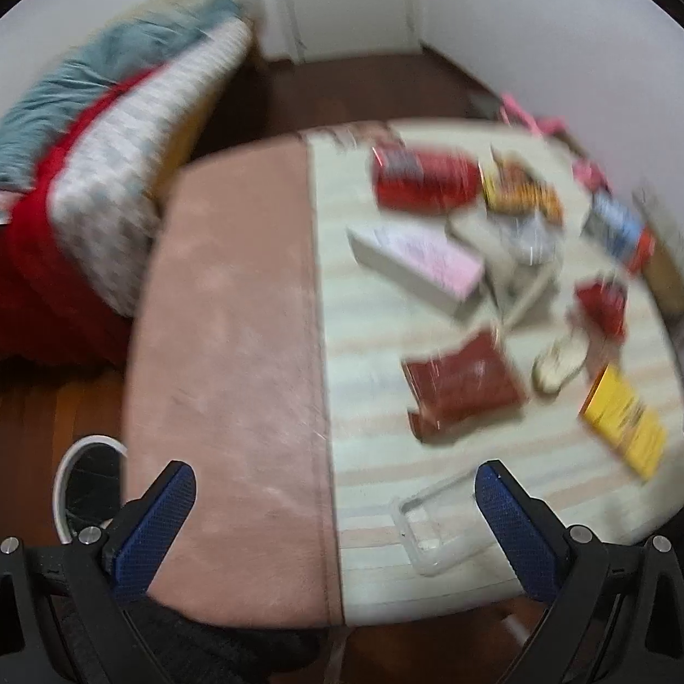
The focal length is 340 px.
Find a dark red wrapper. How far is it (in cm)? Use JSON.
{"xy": [464, 385], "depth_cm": 21.4}
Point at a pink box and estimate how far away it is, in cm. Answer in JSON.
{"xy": [423, 259], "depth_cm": 24.9}
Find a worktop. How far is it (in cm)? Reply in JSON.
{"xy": [234, 321], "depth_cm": 28.9}
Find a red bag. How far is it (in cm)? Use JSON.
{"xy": [423, 178], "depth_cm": 27.4}
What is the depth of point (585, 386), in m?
0.23
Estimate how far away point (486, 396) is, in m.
0.21
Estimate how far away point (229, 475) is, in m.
0.24
